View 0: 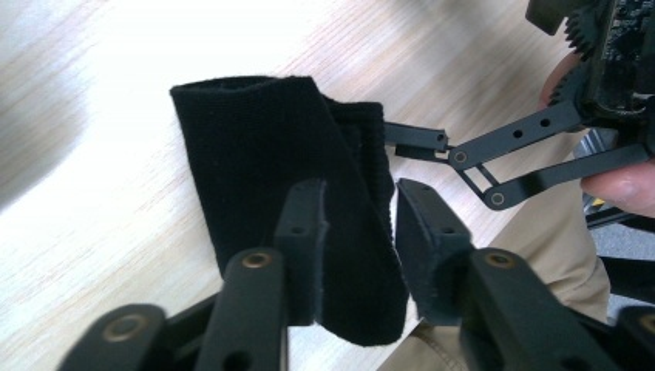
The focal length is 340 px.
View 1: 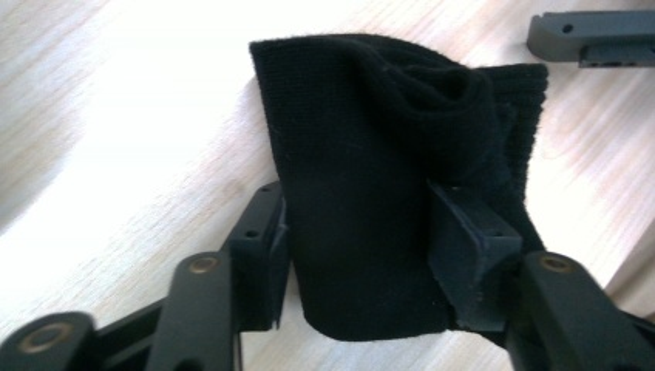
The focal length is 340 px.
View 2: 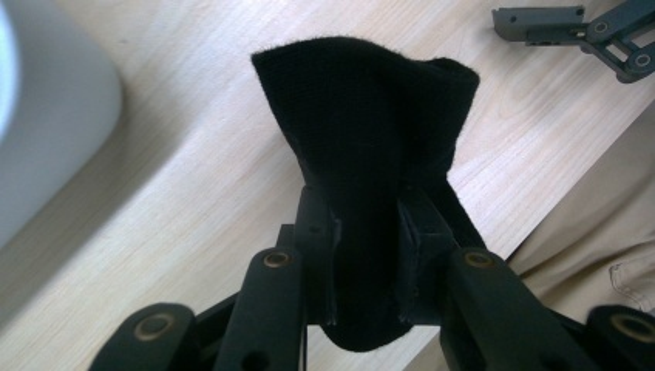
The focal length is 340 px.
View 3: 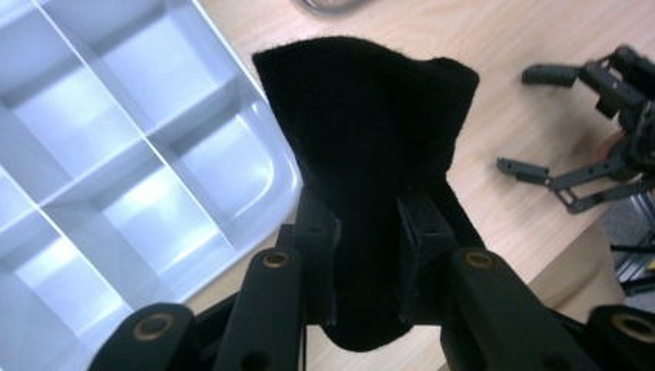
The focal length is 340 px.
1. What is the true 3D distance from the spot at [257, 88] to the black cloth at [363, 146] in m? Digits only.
0.103
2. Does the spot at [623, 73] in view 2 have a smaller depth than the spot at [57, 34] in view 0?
no
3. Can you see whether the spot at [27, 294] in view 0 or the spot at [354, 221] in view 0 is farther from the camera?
spot at [27, 294] in view 0
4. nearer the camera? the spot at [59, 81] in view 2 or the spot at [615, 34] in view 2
spot at [59, 81] in view 2
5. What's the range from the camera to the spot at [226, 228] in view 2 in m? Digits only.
0.172
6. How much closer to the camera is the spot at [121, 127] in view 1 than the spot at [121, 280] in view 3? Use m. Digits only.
0.093
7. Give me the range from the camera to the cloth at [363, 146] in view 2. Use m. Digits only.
0.086
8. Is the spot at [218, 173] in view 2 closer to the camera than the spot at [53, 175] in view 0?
no
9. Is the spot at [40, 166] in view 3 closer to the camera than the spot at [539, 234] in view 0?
yes
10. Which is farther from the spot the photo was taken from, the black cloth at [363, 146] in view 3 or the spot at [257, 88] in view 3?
spot at [257, 88] in view 3
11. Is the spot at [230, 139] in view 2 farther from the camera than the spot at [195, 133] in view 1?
yes
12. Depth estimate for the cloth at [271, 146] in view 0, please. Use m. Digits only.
0.093
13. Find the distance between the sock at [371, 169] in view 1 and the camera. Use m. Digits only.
0.090
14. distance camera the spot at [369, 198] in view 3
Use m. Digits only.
0.089
